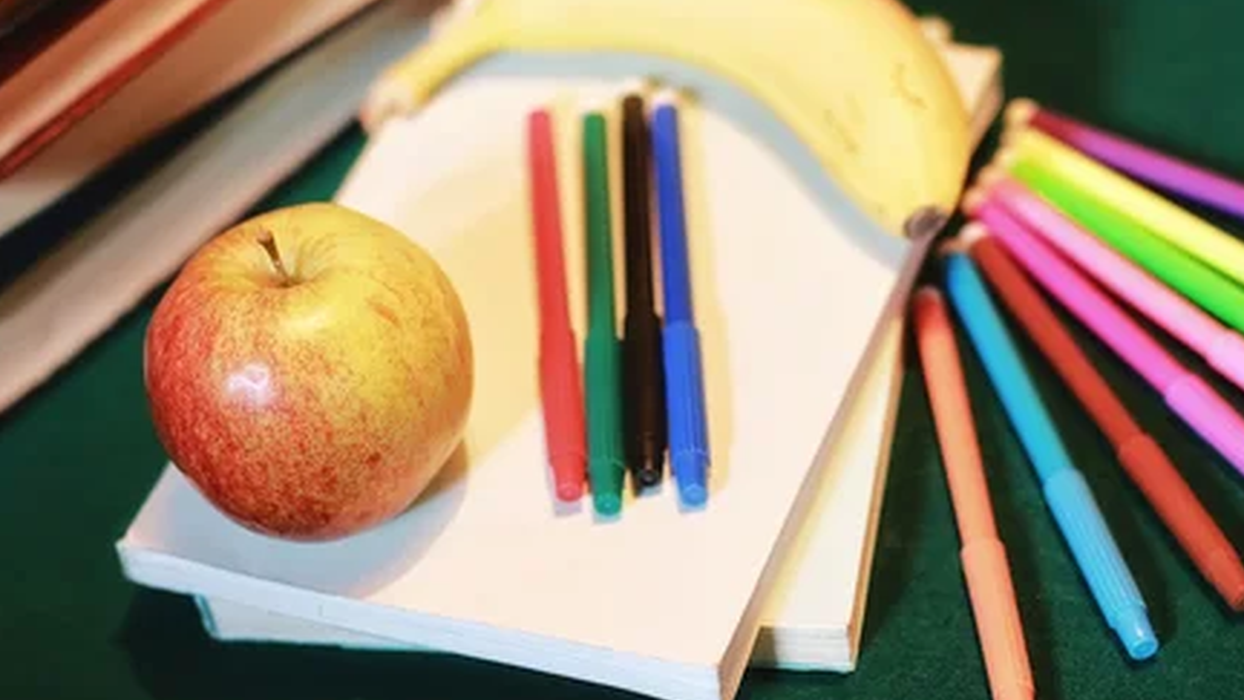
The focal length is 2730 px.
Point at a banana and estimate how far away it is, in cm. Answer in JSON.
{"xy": [724, 36], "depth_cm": 78.9}
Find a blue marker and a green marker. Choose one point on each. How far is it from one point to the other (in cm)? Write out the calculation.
Blue marker: at (1052, 462), depth ≈ 70.6 cm
Green marker: at (603, 329), depth ≈ 72.5 cm
Difference across the image ≈ 12.0 cm
Depth difference = 72.5 − 70.6 = 1.9 cm
Distance = √(difference across the image² + depth difference²) = √(12.0² + 1.9²) = 12.1 cm
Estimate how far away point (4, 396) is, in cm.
78.5
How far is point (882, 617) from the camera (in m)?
0.691
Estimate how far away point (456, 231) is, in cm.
77.3
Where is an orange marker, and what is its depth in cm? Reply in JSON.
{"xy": [977, 525], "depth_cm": 69.6}
